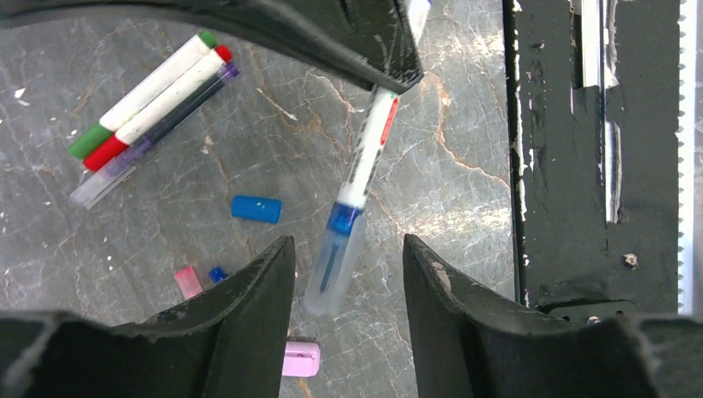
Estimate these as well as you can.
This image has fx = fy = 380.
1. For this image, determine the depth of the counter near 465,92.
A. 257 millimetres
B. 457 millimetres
A
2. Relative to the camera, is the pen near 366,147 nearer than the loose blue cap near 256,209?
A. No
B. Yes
B
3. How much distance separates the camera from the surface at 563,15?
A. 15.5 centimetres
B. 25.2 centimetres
B
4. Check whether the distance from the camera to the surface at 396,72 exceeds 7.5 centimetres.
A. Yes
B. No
A
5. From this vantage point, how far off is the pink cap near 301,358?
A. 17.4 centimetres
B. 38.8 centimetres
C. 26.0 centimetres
C
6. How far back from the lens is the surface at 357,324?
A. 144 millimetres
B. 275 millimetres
B
